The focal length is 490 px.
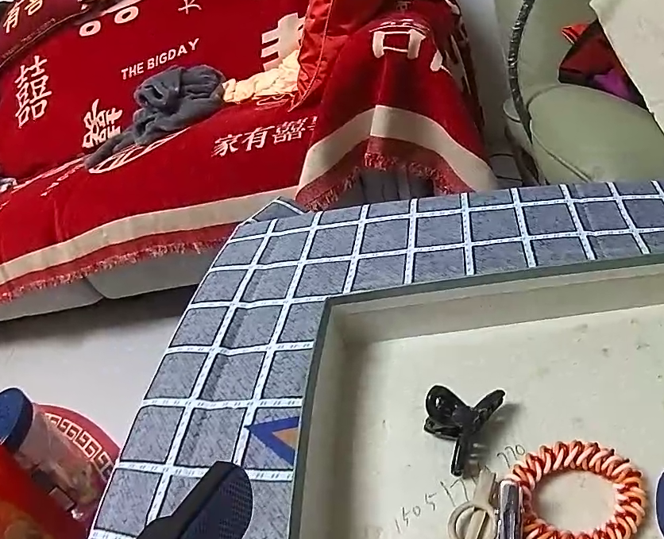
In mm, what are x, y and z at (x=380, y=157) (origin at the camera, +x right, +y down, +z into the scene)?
(77, -190, 816)

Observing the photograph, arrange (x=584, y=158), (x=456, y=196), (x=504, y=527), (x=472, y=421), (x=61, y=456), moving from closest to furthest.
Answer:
(x=504, y=527)
(x=472, y=421)
(x=456, y=196)
(x=61, y=456)
(x=584, y=158)

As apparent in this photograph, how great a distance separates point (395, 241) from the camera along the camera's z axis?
349mm

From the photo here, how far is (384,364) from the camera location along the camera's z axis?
9.85 inches

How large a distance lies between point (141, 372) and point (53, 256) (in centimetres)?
39.3

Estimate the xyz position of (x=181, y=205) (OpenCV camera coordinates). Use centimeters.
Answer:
(-32.7, -13.9, 101.6)

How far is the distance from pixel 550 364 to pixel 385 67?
673 millimetres

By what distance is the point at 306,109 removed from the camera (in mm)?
1001

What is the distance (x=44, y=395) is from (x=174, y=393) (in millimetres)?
1270

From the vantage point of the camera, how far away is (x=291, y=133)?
37.05 inches

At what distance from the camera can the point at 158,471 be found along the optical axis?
23.1 centimetres

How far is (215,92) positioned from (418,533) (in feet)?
4.276

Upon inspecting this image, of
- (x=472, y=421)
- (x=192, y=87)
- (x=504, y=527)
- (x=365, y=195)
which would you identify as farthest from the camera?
(x=192, y=87)

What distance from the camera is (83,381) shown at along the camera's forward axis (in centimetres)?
124.3

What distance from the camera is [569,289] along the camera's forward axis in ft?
0.761

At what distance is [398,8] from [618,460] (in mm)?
1223

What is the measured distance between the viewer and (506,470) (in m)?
0.180

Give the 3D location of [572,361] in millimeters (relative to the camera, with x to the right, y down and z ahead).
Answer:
(116, 44, 215)

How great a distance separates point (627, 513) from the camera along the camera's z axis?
0.136 m

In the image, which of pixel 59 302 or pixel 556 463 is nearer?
pixel 556 463

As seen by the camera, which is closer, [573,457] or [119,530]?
[573,457]

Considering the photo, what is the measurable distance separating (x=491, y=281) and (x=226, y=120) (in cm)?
97.7

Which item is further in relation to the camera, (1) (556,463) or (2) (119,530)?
(2) (119,530)
